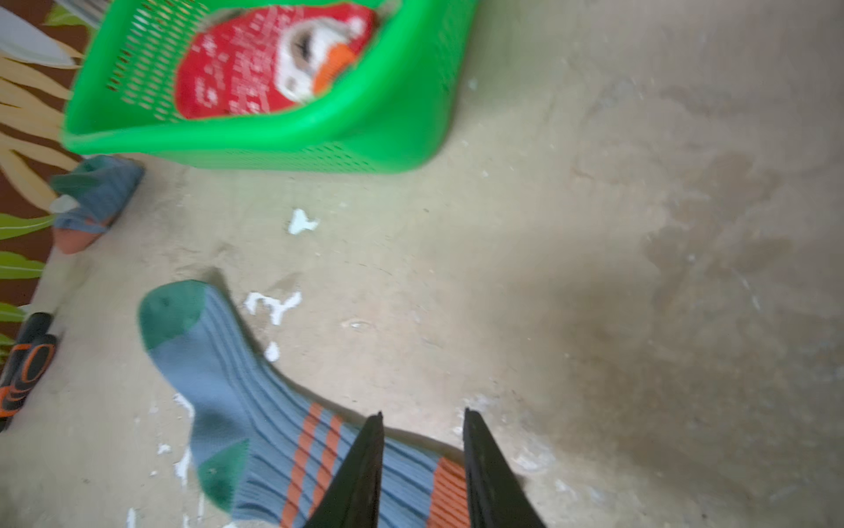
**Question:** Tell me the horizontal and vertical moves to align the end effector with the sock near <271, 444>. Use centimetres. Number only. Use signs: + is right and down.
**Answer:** -10.0, 10.0

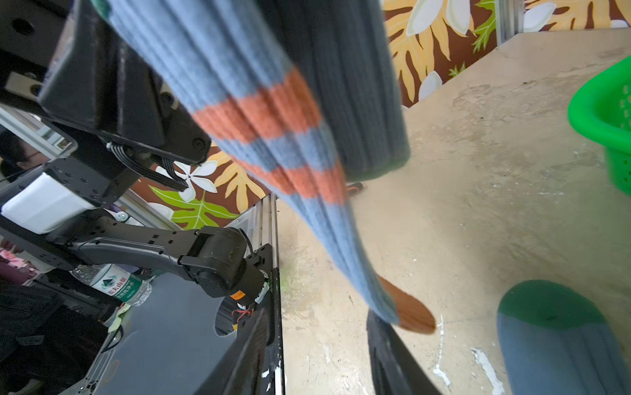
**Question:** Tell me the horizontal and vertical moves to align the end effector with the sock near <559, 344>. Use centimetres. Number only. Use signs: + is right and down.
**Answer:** 20.7, 10.0

